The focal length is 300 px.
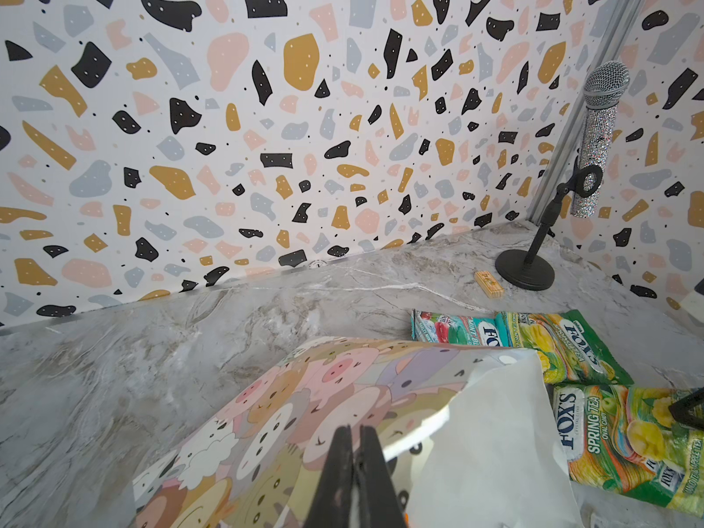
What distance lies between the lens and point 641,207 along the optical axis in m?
0.60

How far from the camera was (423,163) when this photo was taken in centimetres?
61.6

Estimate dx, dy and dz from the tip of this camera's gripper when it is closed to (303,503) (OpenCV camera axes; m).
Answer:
(-0.022, 0.036, 0.026)

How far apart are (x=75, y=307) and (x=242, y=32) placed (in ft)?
1.62

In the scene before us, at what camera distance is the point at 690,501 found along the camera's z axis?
262 millimetres

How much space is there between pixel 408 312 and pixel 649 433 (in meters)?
0.32

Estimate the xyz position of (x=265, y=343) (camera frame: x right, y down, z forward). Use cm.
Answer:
(-13.7, 11.9, 46.6)

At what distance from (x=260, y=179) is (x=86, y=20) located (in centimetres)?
24.6

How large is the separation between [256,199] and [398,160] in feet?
0.92

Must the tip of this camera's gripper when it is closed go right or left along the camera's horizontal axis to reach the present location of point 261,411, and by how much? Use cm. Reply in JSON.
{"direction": "left", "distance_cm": 7.5}

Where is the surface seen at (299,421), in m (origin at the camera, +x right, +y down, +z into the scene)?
(-0.032, 0.091, 0.179)

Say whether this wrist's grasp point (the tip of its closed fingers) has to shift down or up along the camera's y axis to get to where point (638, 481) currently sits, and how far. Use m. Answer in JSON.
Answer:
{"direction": "down", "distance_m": 0.151}

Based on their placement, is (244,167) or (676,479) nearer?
(676,479)

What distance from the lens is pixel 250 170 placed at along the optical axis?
0.50 metres

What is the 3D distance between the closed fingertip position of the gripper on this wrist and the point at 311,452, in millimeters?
64

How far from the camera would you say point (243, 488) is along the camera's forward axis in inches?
6.19

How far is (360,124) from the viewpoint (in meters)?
0.53

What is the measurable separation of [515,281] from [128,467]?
0.66m

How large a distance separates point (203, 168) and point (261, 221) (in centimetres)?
12.4

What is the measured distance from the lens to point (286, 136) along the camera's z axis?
0.49 m

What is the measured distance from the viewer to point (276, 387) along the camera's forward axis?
0.26 m

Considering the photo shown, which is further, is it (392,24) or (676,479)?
(392,24)

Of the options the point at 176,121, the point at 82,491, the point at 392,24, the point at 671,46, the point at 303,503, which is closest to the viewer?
the point at 303,503

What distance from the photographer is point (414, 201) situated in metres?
0.66

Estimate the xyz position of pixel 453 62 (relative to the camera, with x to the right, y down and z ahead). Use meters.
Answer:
(0.178, -0.325, 0.524)

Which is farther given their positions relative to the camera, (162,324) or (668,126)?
(668,126)

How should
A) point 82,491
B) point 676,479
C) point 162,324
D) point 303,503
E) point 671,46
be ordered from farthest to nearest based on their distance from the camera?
point 671,46 → point 162,324 → point 82,491 → point 676,479 → point 303,503
